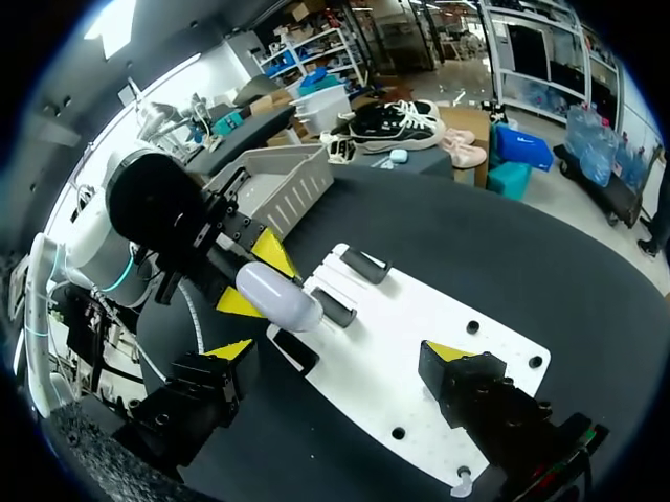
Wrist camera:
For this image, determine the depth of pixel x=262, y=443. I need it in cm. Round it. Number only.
19
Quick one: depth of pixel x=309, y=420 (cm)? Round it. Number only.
19
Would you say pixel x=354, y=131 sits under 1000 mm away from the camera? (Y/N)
Y
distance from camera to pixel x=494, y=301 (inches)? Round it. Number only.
7
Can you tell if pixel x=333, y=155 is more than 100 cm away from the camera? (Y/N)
N
